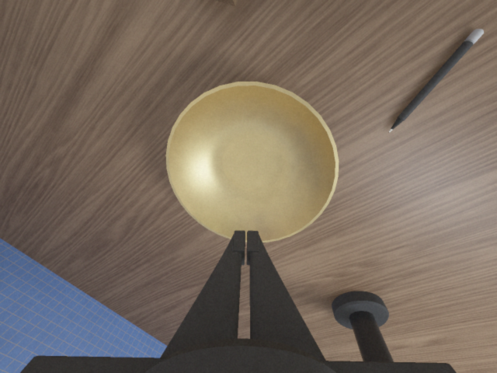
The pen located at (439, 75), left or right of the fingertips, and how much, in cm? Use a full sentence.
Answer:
The lateral move that lines the hand up with the pen located at (439, 75) is 17.7 centimetres to the right.
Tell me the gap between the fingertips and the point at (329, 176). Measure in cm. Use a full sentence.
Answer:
The distance from the fingertips to the point at (329, 176) is 11.6 centimetres.
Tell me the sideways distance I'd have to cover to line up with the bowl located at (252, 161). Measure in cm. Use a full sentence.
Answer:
Lining my fingers up with the bowl located at (252, 161) takes a sideways move of 0.7 centimetres to the right.
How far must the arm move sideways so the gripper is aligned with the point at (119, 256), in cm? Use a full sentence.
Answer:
Centering the tool tip on the point at (119, 256) calls for a sideways translation of 25.8 centimetres to the left.
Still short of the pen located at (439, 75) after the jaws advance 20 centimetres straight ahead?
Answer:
No.
